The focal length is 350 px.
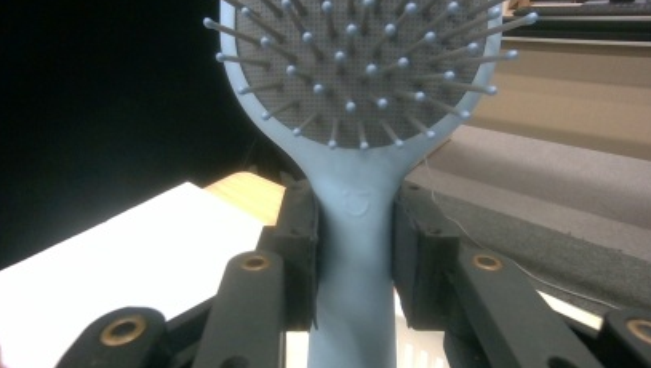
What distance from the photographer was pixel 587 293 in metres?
1.149

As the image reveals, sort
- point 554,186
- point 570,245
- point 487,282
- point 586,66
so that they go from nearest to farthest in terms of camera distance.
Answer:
point 487,282, point 586,66, point 570,245, point 554,186

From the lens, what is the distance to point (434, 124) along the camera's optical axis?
0.271ft

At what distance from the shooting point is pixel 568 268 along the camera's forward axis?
125.0 centimetres

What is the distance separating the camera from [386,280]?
0.093m

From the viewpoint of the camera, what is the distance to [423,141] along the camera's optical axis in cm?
8.3

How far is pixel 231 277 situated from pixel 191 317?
0.036 feet

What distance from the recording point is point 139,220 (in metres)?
0.452

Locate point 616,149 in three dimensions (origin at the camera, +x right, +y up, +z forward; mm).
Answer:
(1044, 123, 1252)

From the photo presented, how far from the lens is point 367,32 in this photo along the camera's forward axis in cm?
7.7

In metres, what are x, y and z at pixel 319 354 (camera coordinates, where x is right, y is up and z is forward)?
(-0.002, -0.048, 0.098)

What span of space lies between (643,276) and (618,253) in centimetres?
11.1

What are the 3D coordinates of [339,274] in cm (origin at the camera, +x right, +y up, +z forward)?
(0.4, -2.4, 9.1)

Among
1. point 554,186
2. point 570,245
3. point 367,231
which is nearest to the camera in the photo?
point 367,231

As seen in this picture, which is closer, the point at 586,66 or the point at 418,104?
the point at 418,104

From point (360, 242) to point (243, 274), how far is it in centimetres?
3.4

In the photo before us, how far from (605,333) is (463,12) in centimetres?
6.7

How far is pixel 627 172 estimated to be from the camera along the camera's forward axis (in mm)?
1760

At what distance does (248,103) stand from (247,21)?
0.019 m

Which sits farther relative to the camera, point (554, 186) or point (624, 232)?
point (554, 186)

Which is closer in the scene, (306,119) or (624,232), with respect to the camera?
(306,119)

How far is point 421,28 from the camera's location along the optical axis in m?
0.077

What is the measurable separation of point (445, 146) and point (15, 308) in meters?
2.086
